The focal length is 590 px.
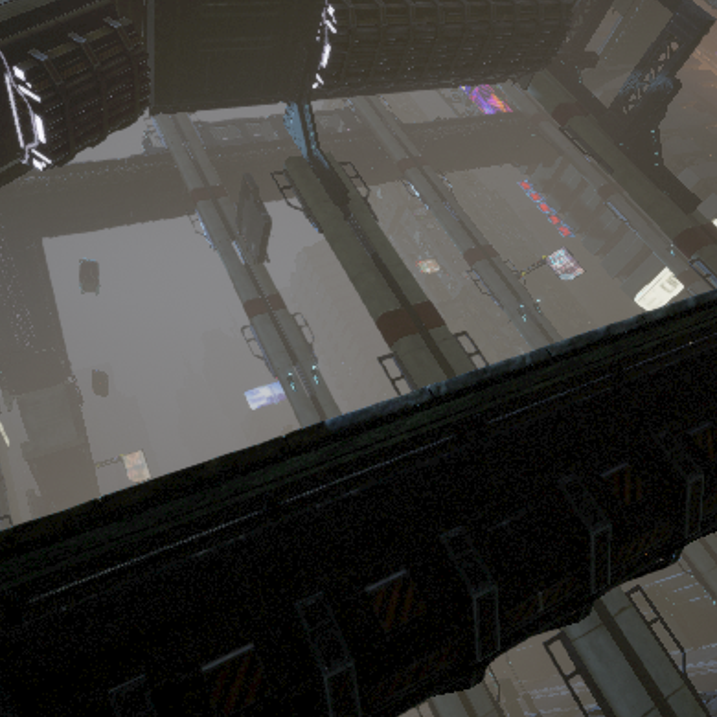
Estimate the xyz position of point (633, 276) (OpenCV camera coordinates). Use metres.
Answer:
(25.34, -7.83, 57.21)

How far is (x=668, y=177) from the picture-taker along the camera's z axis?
27.9 metres

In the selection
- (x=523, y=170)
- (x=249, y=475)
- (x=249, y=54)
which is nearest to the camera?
(x=249, y=475)

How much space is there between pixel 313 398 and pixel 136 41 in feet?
57.7

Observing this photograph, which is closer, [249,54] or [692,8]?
[249,54]

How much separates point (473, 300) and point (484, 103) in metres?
23.8

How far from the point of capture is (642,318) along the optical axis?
5.81 metres

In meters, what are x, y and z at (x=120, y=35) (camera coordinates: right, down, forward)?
(-6.96, -9.41, 16.19)

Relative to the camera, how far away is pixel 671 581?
48.6 metres

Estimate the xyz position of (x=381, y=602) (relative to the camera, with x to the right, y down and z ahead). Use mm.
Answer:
(152, 1877, 4677)

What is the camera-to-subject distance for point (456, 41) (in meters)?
23.1

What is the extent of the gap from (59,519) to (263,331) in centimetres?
2776

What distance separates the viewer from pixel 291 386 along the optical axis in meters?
29.5

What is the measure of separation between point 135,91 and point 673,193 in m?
23.5

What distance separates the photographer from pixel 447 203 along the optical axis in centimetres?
4070

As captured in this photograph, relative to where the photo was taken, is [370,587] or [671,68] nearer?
[370,587]

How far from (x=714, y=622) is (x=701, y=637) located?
216 cm

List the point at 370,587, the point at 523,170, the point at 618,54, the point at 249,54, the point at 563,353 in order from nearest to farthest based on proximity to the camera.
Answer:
the point at 370,587 → the point at 563,353 → the point at 249,54 → the point at 618,54 → the point at 523,170

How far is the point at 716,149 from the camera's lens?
175 feet

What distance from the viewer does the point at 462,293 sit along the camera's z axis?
7927 cm

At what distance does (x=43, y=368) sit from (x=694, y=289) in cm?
5141

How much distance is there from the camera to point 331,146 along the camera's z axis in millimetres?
43930

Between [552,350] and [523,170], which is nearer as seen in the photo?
[552,350]
